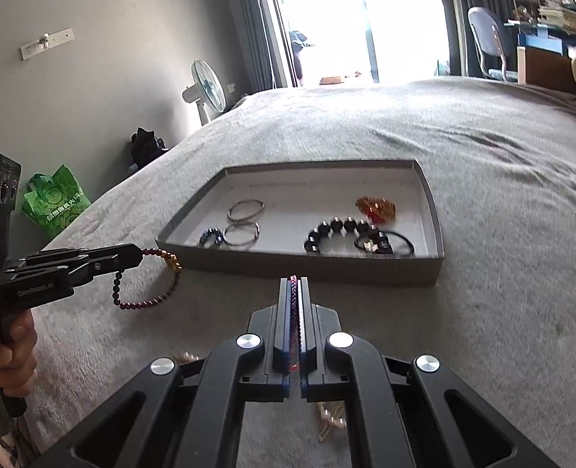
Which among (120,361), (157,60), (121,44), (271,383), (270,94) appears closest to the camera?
(271,383)

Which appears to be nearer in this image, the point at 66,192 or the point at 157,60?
the point at 66,192

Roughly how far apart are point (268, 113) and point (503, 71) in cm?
115.7

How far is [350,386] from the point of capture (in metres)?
0.065

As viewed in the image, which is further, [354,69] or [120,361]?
[354,69]

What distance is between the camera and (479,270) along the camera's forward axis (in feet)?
0.690

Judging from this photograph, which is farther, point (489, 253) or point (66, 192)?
point (66, 192)

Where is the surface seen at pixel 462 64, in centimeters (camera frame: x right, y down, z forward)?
(150.5, -143.4, 166.5)

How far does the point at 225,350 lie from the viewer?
0.076m

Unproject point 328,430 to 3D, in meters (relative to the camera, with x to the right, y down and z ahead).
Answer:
(0.026, 0.126, 0.142)

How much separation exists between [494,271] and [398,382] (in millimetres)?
214

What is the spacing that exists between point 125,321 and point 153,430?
0.239 meters

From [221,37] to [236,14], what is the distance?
317mm

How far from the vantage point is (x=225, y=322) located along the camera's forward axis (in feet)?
0.750

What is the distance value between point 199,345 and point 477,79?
1.158 m

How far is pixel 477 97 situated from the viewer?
0.642m

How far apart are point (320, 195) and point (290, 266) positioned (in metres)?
0.155

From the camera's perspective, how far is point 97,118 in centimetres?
118.4

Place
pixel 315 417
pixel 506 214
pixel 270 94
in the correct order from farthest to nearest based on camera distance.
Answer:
pixel 270 94, pixel 506 214, pixel 315 417

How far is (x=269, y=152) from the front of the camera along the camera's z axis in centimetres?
53.0

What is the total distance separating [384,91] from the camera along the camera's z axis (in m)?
0.805

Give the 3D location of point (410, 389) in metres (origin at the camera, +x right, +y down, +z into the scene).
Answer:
(0.035, 0.045, 0.064)

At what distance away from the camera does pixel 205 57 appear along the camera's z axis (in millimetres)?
1868
